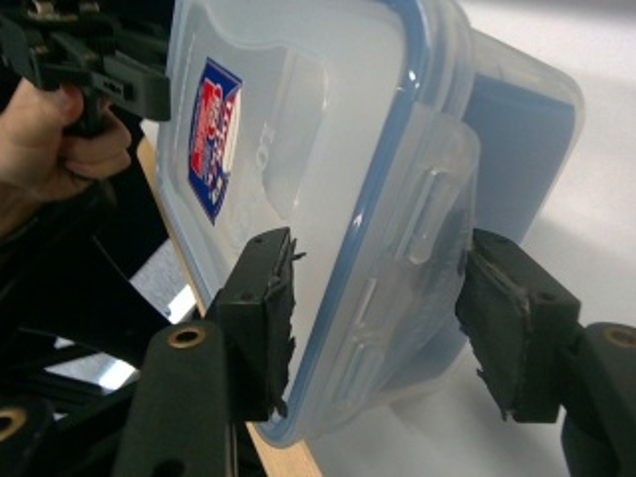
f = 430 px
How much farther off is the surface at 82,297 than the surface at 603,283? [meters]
about 0.314 m

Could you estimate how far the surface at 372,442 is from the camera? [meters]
about 0.163 m

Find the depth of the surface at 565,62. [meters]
about 0.192 m

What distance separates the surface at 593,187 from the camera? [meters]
about 0.158 m

